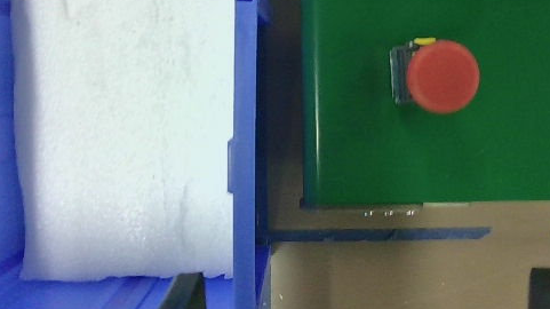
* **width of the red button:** 4.2 cm
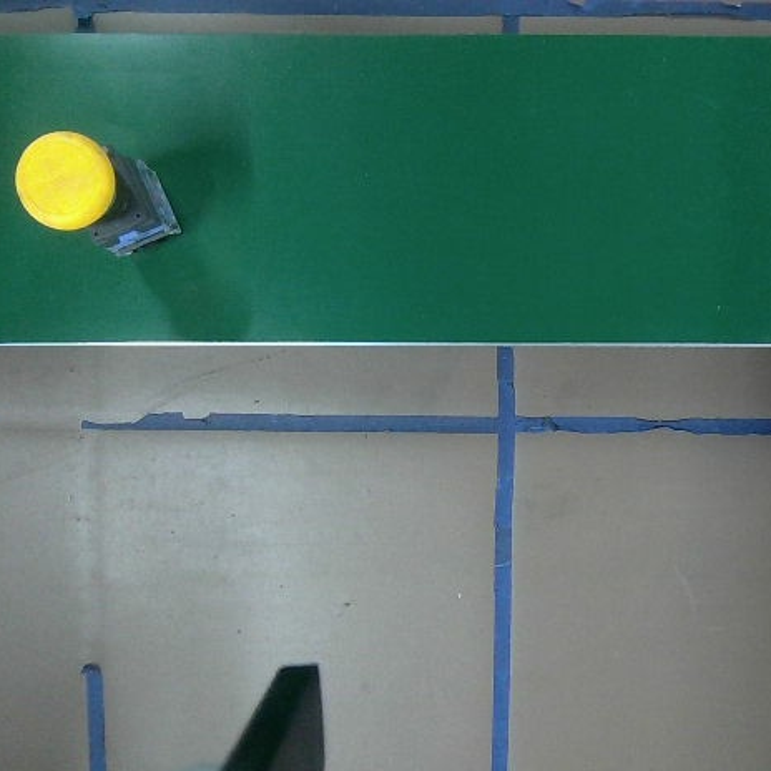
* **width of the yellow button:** 3.8 cm
